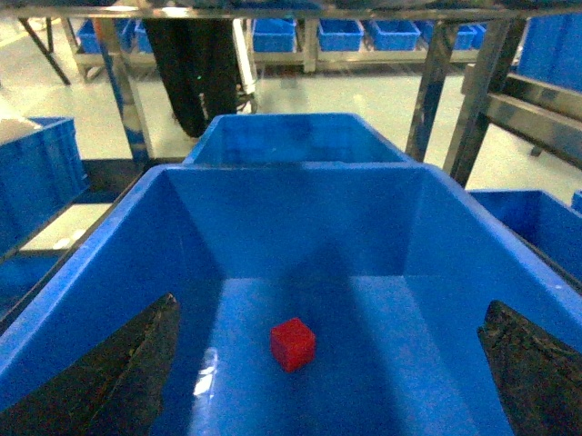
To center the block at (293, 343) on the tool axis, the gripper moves 0.016 meters left and 0.225 meters down.
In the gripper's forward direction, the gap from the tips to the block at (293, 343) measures 0.188 meters.
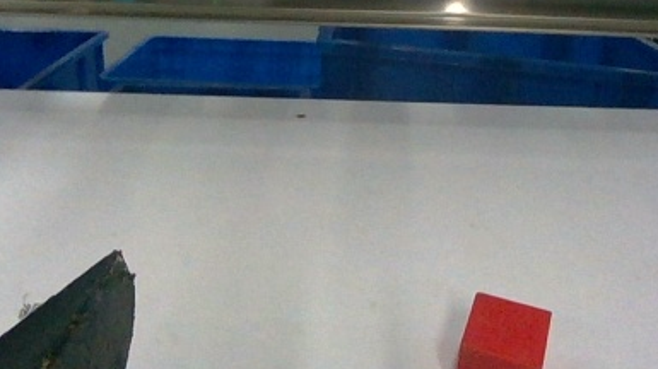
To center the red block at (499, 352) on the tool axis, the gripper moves 0.051 meters right and 0.158 meters down.
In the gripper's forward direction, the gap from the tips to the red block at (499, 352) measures 0.128 meters.
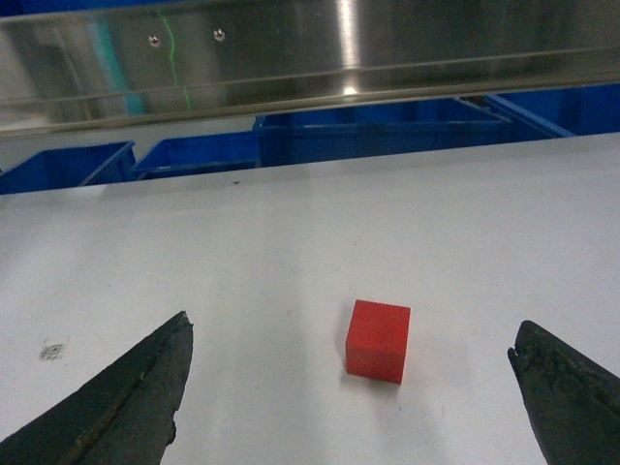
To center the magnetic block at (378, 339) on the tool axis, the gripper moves 0.026 meters right and 0.095 meters down.
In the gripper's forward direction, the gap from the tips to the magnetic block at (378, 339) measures 0.093 meters.
